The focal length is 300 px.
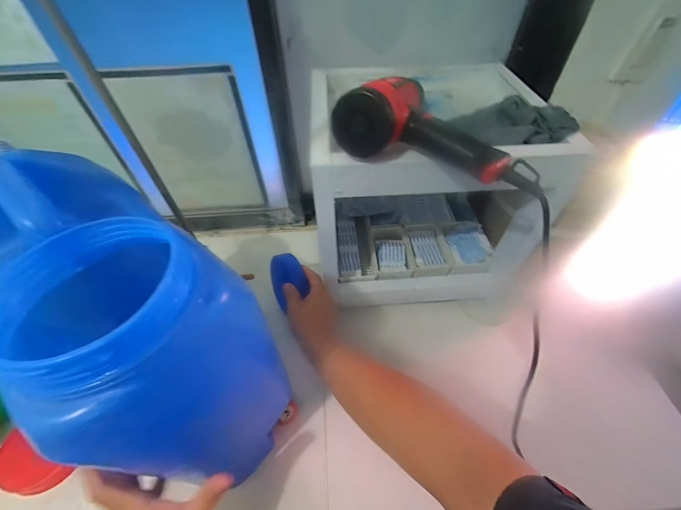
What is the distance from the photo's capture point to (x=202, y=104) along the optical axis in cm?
56.3

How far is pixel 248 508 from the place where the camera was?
492 mm

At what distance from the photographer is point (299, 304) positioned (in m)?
0.491

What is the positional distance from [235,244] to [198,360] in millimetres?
555

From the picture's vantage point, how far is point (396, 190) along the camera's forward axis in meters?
0.386

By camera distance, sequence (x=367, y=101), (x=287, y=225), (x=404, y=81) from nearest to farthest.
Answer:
(x=367, y=101), (x=404, y=81), (x=287, y=225)

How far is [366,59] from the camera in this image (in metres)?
0.566

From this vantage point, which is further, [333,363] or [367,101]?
[333,363]

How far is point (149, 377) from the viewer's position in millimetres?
194

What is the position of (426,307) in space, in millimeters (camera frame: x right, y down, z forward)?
(173, 106, 606)

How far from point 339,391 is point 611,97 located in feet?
2.396

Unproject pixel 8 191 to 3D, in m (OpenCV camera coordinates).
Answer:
(-0.264, -0.051, 0.246)

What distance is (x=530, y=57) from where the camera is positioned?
55.6 cm

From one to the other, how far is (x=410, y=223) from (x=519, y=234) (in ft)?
0.737

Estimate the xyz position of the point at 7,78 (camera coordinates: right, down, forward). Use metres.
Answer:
(-0.548, -0.292, 0.507)

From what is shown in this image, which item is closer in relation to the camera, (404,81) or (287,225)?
(404,81)

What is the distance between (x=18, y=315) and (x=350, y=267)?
0.457 metres

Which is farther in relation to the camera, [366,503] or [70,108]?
[70,108]

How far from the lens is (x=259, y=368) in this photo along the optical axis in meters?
0.343

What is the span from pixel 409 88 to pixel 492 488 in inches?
17.67

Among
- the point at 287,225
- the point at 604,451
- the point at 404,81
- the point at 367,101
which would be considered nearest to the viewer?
the point at 367,101

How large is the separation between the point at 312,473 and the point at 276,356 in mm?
225

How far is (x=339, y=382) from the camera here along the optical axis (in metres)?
0.410
